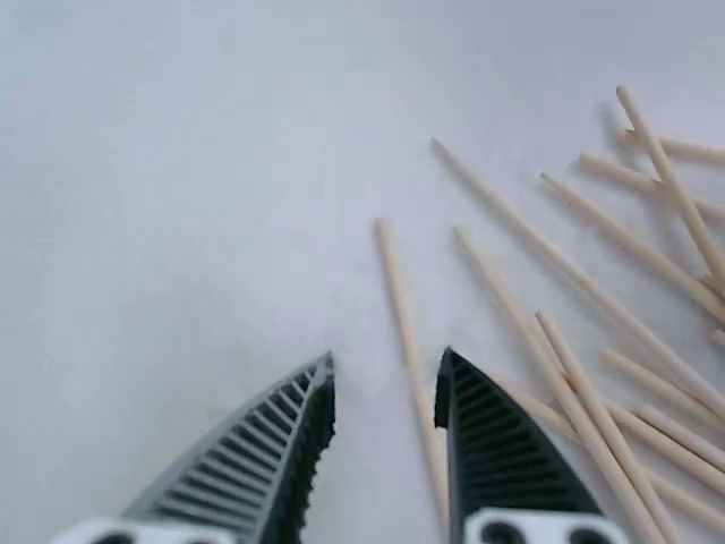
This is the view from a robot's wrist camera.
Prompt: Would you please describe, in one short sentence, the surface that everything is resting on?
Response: It is a plain, smooth, whitish surface.

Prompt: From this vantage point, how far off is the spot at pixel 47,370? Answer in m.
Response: 0.203

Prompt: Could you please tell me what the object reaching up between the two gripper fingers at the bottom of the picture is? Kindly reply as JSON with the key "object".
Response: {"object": "thin wooden stick"}

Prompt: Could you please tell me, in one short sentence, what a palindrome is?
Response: A palindrome is a word or phrase that reads the same forwards and backwards.

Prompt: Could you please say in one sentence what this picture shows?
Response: Two dark, ridged gripper fingers point towards some thin, light-coloured wooden sticks, most of which are scattered on the right side of a pale surface.

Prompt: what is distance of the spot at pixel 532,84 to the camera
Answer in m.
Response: 0.214

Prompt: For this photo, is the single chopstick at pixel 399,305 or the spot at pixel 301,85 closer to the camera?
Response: single chopstick at pixel 399,305

